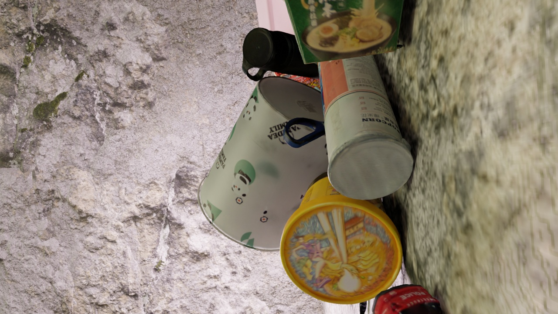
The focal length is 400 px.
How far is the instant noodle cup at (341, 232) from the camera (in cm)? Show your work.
Endpoints: (287, 220), (396, 278)
Real size ≈ 13.5 cm
Size in the image = √((396 − 287)² + (278 − 220)²) = 123 px
Depth = focal length × real size / size in the image = 400 × 13.5 / 123 = 43.9 cm
